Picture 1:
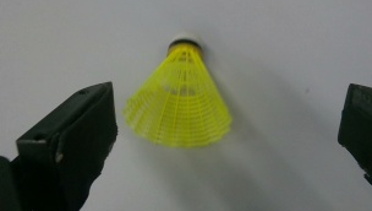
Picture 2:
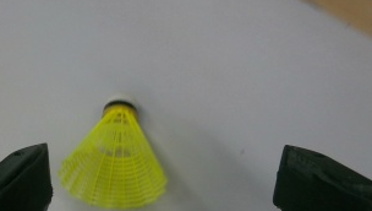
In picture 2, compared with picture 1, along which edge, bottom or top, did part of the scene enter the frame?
Top.
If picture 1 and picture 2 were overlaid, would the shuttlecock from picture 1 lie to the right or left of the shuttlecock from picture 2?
Right.
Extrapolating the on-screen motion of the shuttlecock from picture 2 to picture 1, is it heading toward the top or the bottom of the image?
The top.
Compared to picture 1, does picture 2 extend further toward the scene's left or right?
Right.
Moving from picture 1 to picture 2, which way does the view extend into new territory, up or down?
Up.
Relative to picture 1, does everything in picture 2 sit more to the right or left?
Left.
